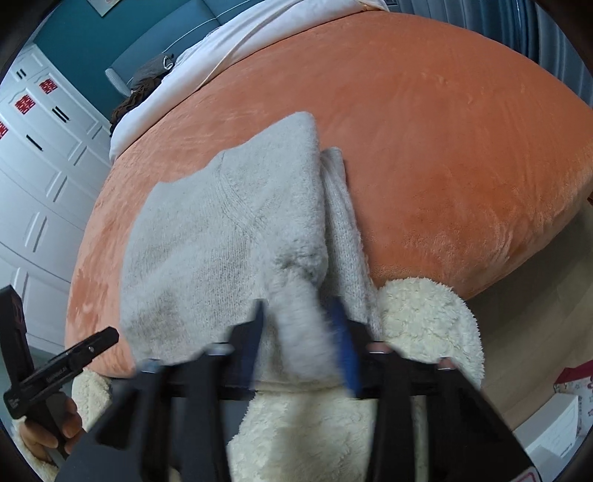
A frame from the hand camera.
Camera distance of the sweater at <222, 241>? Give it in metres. 0.159 m
